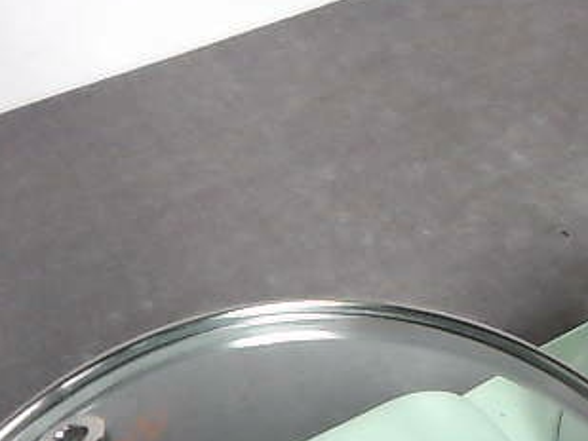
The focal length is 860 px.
The distance from the camera to the spot at (84, 409) is 0.19 m.
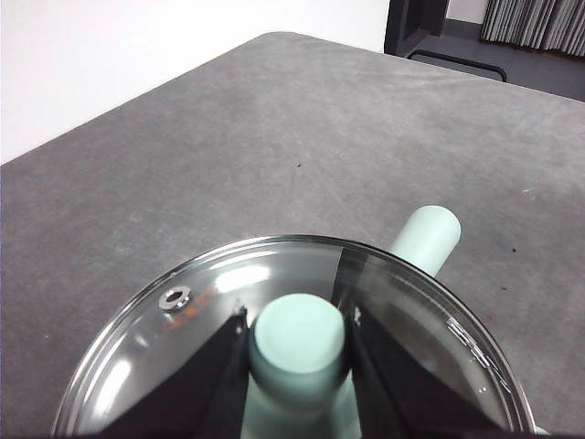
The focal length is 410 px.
The distance from the camera to the spot at (356, 261) is 0.18 m.
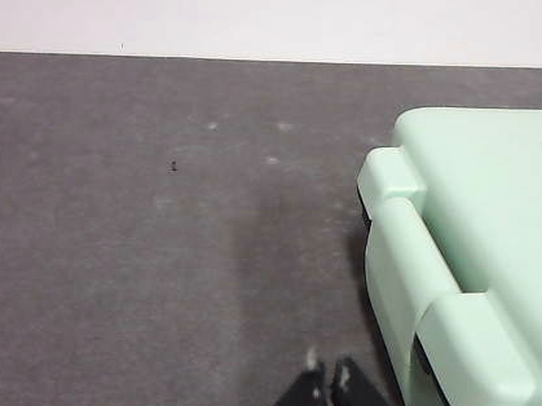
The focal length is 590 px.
The distance from the camera to the spot at (144, 264) is 0.35 m.
